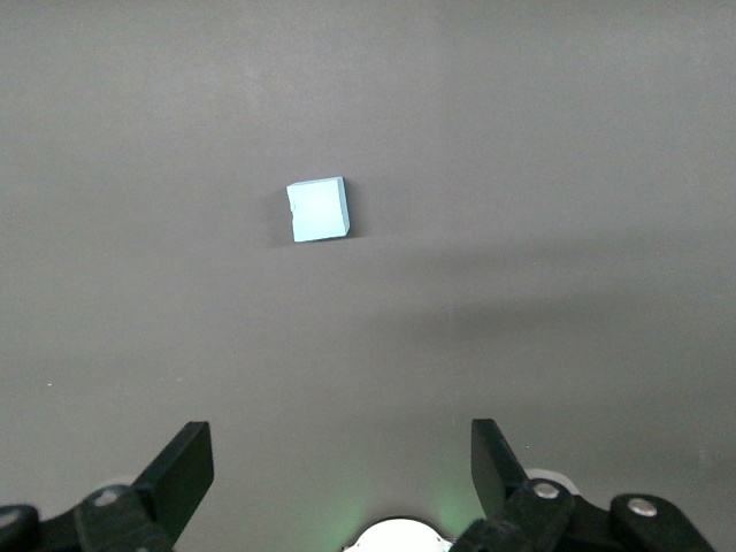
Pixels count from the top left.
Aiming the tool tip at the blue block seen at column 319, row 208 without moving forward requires 49 mm left and 113 mm up.
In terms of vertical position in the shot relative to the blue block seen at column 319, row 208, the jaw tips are further down.
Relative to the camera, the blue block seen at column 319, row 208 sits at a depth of 496 mm.
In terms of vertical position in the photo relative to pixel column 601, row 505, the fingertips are further up.
